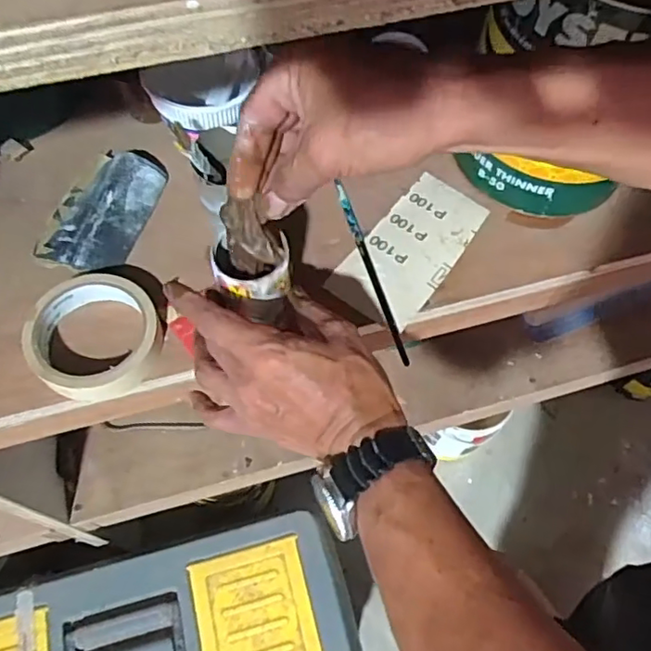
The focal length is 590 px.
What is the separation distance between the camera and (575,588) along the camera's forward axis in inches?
43.00

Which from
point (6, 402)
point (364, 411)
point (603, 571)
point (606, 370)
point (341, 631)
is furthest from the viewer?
point (603, 571)

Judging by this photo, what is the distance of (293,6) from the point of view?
0.559ft

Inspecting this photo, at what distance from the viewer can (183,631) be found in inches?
31.07

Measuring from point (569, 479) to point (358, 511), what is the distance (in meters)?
0.986

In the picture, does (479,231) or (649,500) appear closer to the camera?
(479,231)

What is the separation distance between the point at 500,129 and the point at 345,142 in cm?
7.4

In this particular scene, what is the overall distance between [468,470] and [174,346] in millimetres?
867

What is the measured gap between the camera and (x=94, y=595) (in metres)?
0.802

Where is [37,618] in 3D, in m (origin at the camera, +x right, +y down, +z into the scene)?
(-0.381, 0.387, 0.786)

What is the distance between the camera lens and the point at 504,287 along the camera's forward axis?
0.500m

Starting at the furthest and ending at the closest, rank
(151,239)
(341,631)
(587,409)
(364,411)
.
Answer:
(587,409)
(341,631)
(151,239)
(364,411)

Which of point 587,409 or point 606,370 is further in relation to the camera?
point 587,409

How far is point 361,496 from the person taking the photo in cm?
32.6

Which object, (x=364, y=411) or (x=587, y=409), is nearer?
(x=364, y=411)

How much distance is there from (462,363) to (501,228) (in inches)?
13.75

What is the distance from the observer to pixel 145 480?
75.5 cm

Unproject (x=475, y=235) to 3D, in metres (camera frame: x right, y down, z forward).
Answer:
(0.129, -0.078, 0.514)

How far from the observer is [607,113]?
26.6cm

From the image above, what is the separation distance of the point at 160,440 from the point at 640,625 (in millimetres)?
577

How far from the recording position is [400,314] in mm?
475

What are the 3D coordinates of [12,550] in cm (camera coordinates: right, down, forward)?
(-39.8, 28.6, 75.6)
